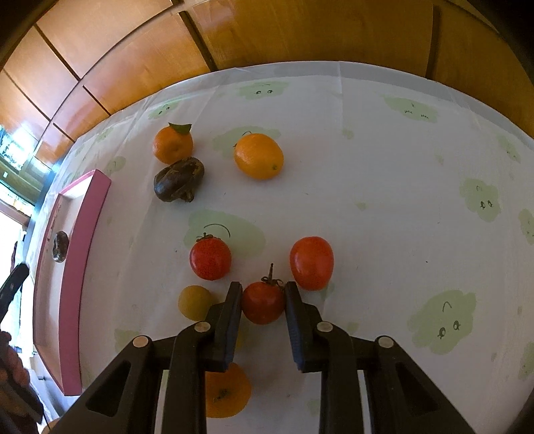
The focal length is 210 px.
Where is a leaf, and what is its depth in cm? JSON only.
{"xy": [181, 128], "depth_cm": 16.5}
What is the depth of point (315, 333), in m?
0.08
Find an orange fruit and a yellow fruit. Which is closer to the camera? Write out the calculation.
Orange fruit: pixel (259, 155), depth ≈ 13.9 cm
Yellow fruit: pixel (193, 302), depth ≈ 11.8 cm
Comparison: 11.8 < 13.9
Answer: yellow fruit
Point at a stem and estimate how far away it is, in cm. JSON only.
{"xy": [271, 279], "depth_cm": 11.6}
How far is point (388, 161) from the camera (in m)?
0.14
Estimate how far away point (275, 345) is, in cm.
11.3
